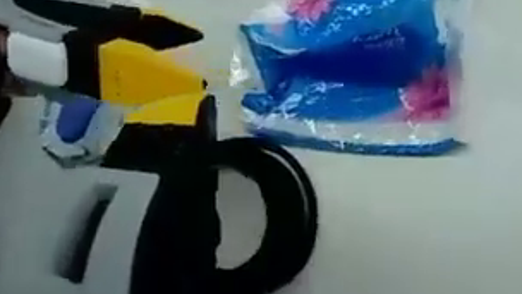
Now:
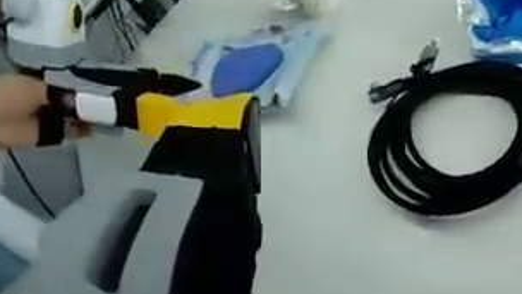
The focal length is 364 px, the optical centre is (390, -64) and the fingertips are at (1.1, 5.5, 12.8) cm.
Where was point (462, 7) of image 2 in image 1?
[236, 68]
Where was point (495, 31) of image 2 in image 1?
[271, 102]
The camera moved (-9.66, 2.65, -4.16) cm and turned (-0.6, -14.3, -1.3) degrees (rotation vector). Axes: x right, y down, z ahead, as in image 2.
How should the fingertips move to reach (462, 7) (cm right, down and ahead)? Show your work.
In image 1: (236, 68)
Lens distortion: too large to triangulate
Estimated depth ≈ 25.7 cm
Right of the camera ≈ 5.3 cm
Down from the camera ≈ 5.2 cm
From the fingertips = (right, down, depth) - fingertips = (5.3, 5.2, 25.7) - (1.1, 5.5, 12.8) = (4.2, -0.3, 12.9) cm
Would closing now pinch that exact spot? no
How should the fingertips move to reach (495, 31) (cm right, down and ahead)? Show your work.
In image 1: (271, 102)
Lens distortion: too large to triangulate
Estimated depth ≈ 23.8 cm
Right of the camera ≈ 7.3 cm
Down from the camera ≈ 6.6 cm
From the fingertips = (right, down, depth) - fingertips = (7.3, 6.6, 23.8) - (1.1, 5.5, 12.8) = (6.2, 1.1, 11.0) cm
Would closing now pinch that exact spot? no
